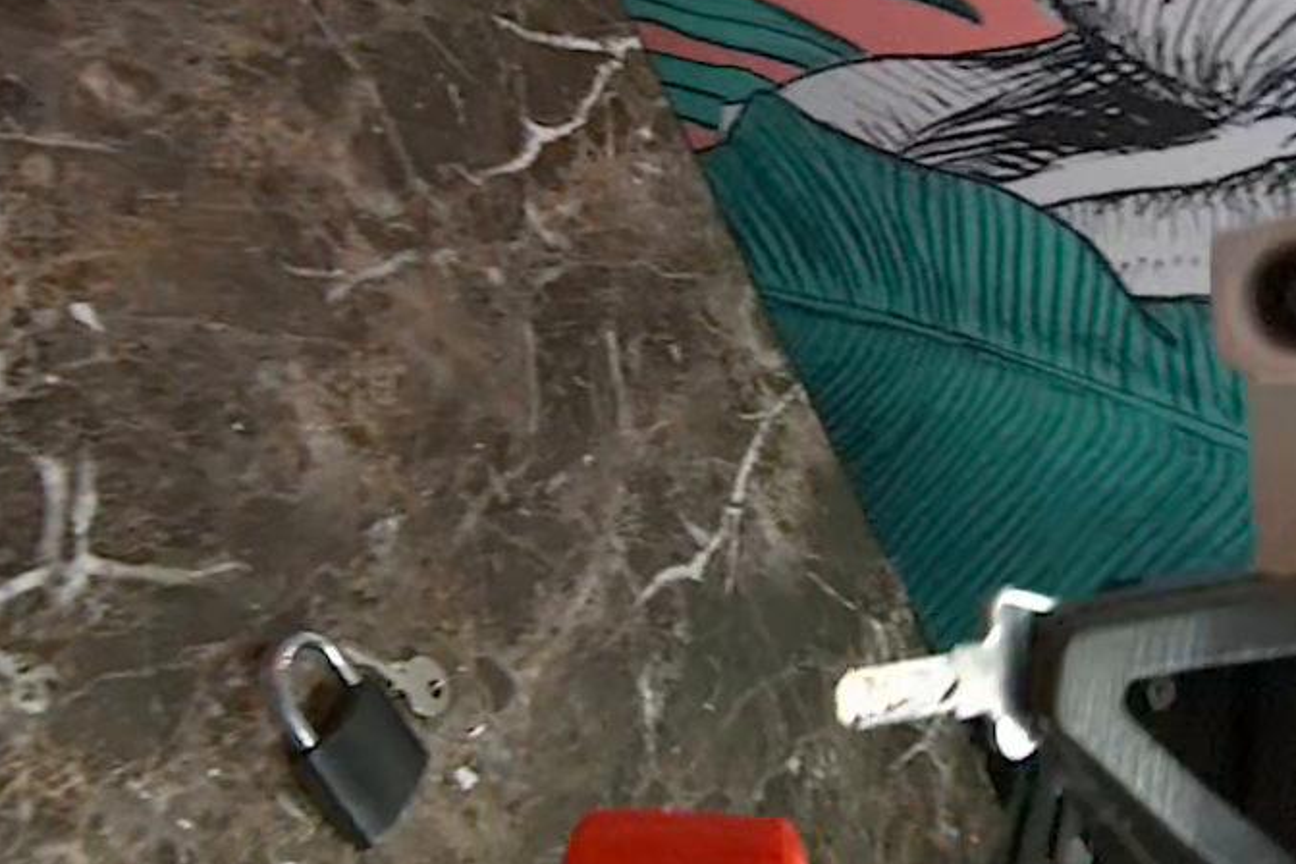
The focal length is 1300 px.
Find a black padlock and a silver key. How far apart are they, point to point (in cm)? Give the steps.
Black padlock: at (351, 749), depth: about 32.7 cm
Silver key: at (969, 670), depth: about 21.2 cm
Gap in the image plane: about 13.4 cm
Depth gap = 32.7 - 21.2 = 11.5 cm
Distance = sqrt(gap in the image plane^2 + depth gap^2) = sqrt(13.4^2 + 11.5^2) = 17.7 cm
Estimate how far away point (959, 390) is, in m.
0.701
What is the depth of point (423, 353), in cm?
41.9
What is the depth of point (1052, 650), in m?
0.205
